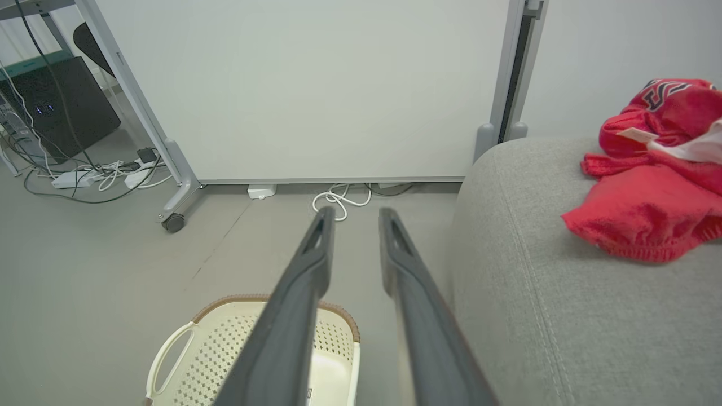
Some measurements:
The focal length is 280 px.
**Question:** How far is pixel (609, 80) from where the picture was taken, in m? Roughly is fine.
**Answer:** About 0.57 meters.

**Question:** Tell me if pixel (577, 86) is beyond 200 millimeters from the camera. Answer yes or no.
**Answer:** Yes

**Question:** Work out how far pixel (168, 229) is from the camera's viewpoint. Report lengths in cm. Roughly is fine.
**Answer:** It's roughly 86 centimeters from the lens.

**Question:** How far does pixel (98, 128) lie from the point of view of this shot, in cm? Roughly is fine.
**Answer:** 171 centimeters or so.

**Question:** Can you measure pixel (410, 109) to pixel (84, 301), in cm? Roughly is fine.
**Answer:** 99 centimeters or so.

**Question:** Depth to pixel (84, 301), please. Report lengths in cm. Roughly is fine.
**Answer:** Its depth is about 69 centimeters.

